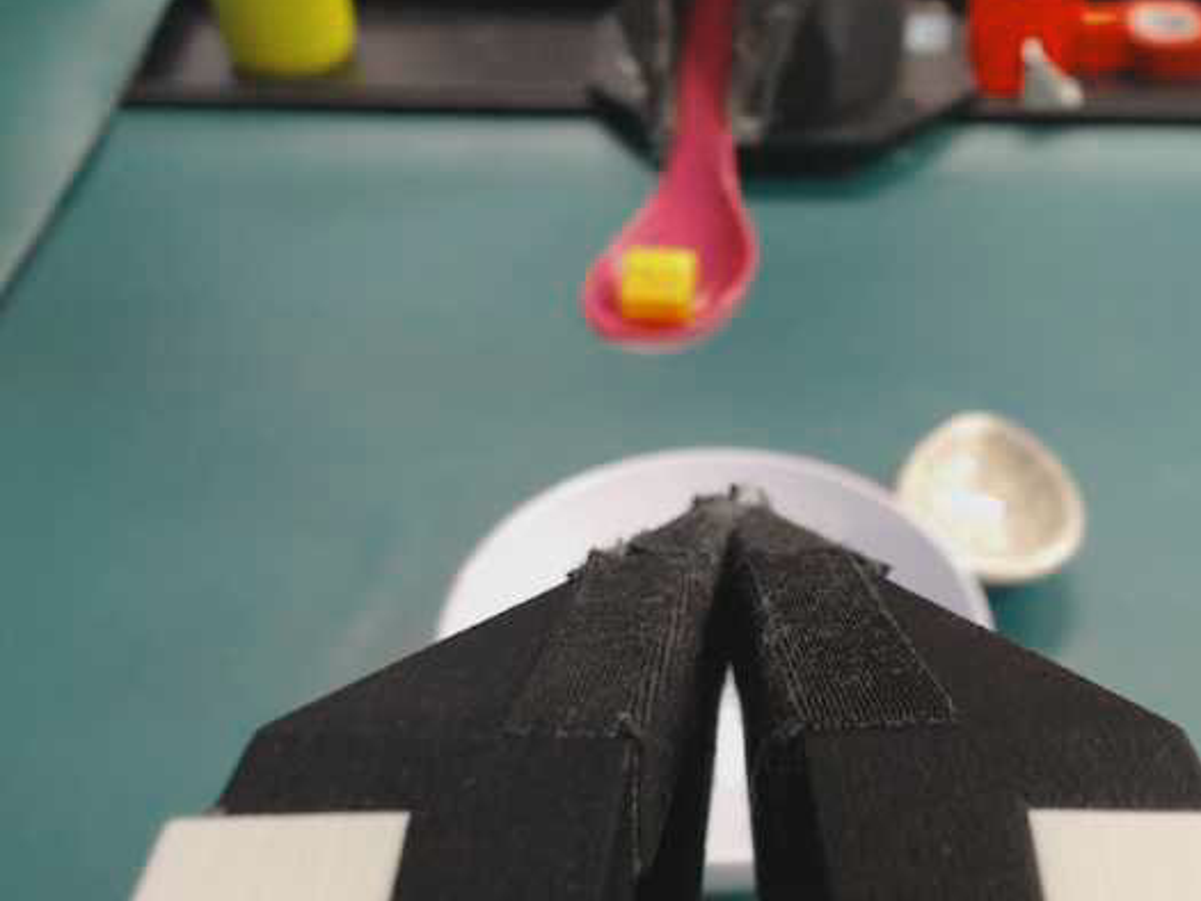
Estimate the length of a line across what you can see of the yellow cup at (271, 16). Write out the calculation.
Actual span ≈ 7.5 cm
Opposite edges: (218, 16), (355, 16)
Span in pixels = 355 - 218 = 137 px
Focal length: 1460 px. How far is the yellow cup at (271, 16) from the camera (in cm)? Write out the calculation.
Depth = focal length · actual span / span in pixels = 1460 · 7.5 / 137 = 79.9 cm
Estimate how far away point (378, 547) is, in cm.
51.8
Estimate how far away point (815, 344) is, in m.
0.617
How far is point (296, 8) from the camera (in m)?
0.790
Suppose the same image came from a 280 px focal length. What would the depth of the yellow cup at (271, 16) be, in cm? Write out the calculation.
Depth = focal length · actual span / span in pixels = 280 · 7.5 / 137 = 15.3 cm
